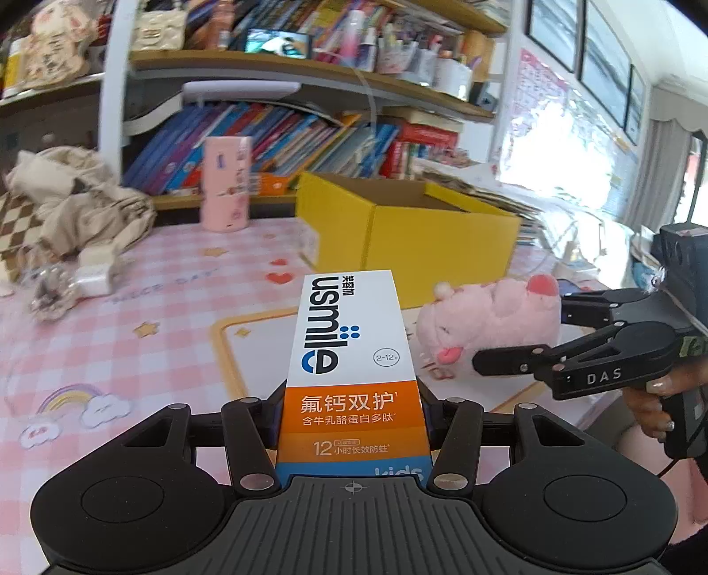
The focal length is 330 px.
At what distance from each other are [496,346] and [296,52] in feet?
2.172

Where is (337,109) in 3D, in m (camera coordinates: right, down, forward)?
(-0.047, -0.517, 0.763)

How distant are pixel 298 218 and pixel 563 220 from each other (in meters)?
1.439

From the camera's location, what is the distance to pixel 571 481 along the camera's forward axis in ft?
0.168

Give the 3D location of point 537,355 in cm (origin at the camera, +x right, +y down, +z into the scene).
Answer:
(10.6, 2.9, 17.0)

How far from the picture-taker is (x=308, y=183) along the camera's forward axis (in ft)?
1.405

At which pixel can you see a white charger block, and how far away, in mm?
(95,277), 290 mm

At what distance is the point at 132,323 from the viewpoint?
0.274 m

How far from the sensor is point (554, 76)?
3.803ft

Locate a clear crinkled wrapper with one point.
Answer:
(49, 297)

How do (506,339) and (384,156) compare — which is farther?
(384,156)

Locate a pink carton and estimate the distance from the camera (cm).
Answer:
(226, 184), 48.5 cm

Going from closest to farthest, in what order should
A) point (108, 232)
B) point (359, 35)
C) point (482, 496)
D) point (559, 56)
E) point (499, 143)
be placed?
point (482, 496) < point (108, 232) < point (359, 35) < point (499, 143) < point (559, 56)

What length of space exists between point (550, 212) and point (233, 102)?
53.64 inches

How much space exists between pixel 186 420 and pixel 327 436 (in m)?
0.044

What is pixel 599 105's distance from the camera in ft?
4.762

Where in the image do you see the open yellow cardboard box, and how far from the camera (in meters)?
[438, 235], 0.340 meters

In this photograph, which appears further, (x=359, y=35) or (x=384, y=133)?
(x=384, y=133)

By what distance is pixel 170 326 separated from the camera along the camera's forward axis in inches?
11.16

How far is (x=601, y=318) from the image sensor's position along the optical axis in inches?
7.95

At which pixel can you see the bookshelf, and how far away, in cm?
[310, 142], 67.4 cm

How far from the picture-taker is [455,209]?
50.6 cm

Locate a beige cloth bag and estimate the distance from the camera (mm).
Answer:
[84, 208], 357 mm
